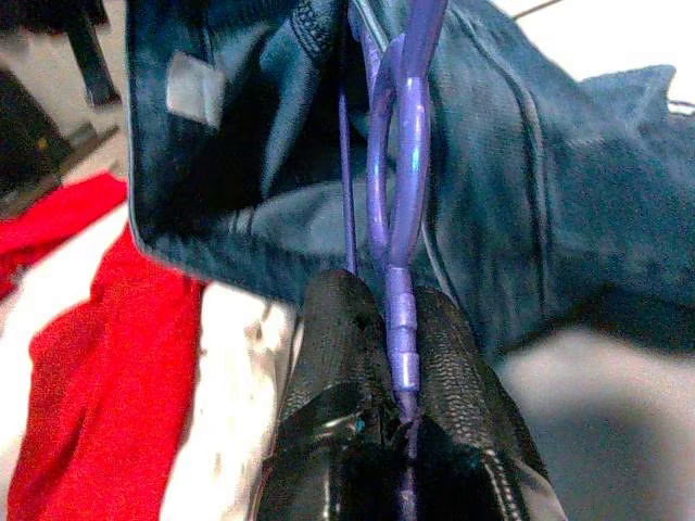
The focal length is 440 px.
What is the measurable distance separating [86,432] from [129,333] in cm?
6.9

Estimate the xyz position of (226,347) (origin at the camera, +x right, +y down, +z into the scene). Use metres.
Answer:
(-0.073, 0.056, 0.275)

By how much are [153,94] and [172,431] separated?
17.1cm

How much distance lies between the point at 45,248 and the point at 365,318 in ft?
2.438

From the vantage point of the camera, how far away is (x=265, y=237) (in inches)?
7.80

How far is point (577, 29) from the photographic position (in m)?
0.453

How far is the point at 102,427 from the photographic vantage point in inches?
10.35

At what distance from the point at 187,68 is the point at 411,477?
168mm

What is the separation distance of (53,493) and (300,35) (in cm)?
27.6

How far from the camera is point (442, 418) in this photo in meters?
0.060

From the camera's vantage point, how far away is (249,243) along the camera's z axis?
19.7 centimetres

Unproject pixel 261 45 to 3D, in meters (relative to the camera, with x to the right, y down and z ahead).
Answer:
(-0.035, -0.090, 0.184)

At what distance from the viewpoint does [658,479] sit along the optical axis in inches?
6.02

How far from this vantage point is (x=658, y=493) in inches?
5.91

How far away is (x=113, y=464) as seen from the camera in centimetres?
23.8

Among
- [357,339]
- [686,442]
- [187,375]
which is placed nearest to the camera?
[357,339]

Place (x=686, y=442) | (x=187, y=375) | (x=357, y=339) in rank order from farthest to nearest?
(x=187, y=375)
(x=686, y=442)
(x=357, y=339)

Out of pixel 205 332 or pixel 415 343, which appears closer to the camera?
pixel 415 343

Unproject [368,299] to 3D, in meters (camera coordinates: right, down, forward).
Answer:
(0.004, 0.007, 0.079)

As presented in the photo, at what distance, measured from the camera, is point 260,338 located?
28.0 centimetres

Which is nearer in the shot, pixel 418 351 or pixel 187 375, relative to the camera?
pixel 418 351

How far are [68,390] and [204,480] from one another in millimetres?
161
